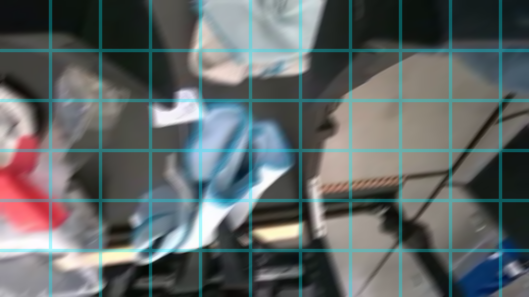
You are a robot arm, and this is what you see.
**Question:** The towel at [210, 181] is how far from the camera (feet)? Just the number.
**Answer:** 0.6

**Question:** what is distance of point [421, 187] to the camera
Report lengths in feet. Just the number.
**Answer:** 7.5

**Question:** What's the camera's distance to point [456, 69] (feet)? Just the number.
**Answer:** 4.9

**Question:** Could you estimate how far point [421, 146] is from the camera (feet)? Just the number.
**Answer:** 6.3

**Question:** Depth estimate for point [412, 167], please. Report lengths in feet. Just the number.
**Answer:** 6.8

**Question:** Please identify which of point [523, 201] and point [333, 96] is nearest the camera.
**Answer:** point [333, 96]

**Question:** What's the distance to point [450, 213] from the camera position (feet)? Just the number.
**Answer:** 8.7

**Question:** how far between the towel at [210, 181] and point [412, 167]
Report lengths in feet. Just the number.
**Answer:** 7.3

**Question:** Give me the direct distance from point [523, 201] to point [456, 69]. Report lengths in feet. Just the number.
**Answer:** 3.9

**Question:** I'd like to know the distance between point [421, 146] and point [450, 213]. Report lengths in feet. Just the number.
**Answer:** 4.1

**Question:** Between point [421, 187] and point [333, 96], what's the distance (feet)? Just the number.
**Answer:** 8.5

